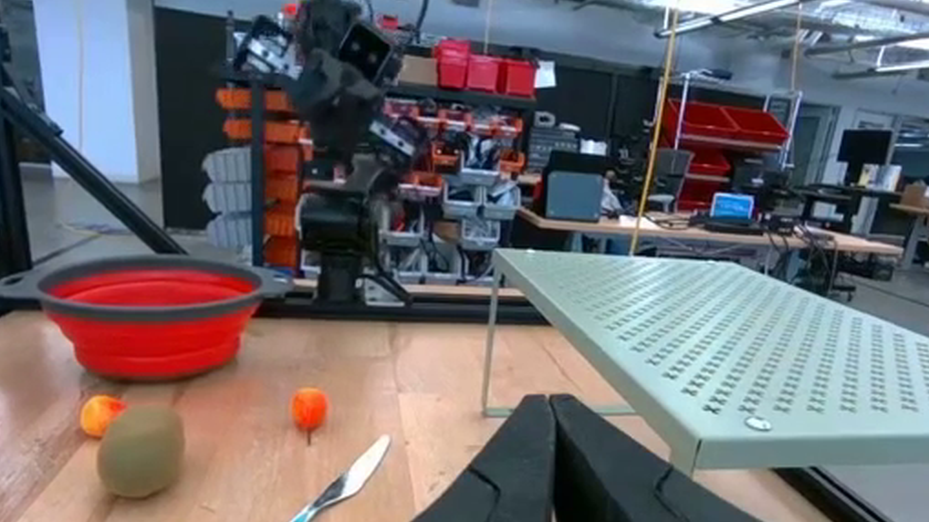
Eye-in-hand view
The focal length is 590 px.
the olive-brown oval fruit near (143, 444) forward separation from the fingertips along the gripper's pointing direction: 22 cm
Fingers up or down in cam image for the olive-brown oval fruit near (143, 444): Down
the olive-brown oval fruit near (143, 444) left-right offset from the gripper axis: Left by 23 cm
